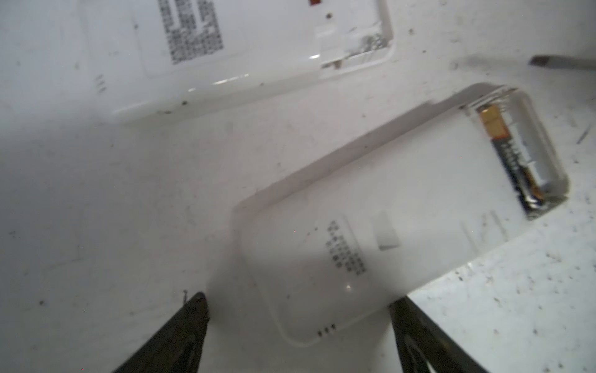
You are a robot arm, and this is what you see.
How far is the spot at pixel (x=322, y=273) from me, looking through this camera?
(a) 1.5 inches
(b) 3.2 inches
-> (b) 3.2 inches
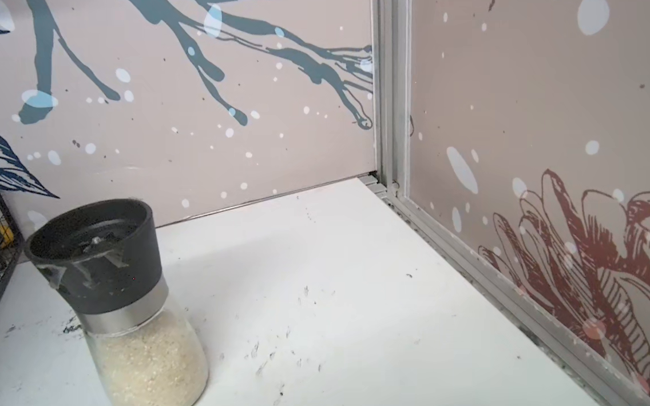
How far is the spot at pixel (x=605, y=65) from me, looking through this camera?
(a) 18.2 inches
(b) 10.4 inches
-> (b) 10.4 inches
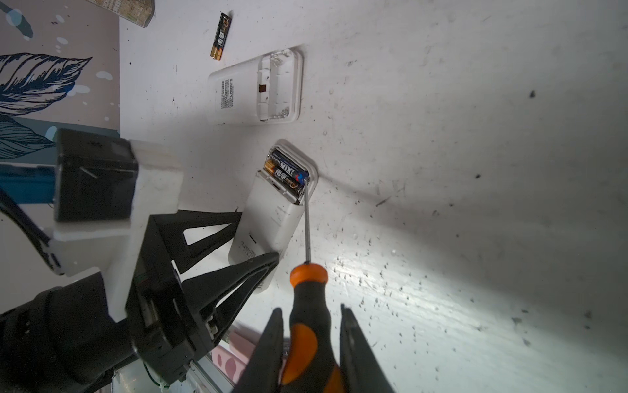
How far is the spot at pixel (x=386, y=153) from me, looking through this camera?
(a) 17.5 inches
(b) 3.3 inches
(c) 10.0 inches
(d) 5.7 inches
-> (d) 5.7 inches
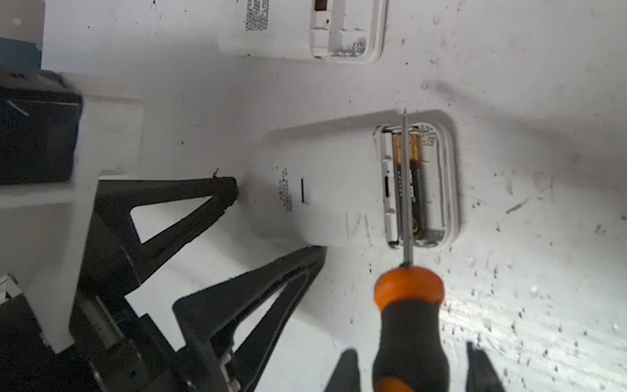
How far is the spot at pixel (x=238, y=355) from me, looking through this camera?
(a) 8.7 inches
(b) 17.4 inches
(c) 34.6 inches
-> (a) 8.7 inches
